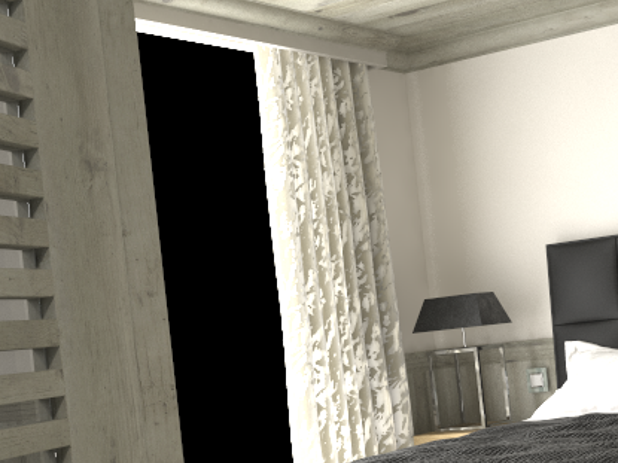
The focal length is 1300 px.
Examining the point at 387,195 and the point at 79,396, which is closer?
the point at 79,396

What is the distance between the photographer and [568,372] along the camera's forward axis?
21.0 ft

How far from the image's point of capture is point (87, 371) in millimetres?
1839

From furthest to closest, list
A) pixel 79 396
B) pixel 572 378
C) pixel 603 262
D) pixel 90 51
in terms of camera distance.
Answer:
pixel 603 262
pixel 572 378
pixel 90 51
pixel 79 396

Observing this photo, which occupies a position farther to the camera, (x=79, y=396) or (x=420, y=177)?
(x=420, y=177)

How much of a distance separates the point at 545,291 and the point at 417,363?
0.82 metres

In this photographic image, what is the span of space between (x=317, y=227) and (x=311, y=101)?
61 centimetres

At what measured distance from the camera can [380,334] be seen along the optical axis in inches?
259

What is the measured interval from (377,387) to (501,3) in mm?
1995

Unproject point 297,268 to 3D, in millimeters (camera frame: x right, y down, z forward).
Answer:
(-48, 177, 6196)

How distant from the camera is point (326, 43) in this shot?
6.49 metres

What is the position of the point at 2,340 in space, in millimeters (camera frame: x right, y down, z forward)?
(-367, 134, 1663)

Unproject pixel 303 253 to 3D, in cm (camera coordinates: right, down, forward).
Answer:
(-2, 11, 631)

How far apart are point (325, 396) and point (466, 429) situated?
31.2 inches

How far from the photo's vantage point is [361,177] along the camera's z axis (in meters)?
6.63

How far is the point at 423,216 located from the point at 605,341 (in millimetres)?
1375

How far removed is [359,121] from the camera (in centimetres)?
674

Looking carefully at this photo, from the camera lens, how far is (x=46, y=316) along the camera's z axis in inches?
70.6

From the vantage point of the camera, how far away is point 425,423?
7.04m

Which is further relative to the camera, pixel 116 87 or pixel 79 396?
pixel 116 87

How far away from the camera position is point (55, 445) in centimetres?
174

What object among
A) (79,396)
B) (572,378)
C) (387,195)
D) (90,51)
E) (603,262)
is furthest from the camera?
(387,195)

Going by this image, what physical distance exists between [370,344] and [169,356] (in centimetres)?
457
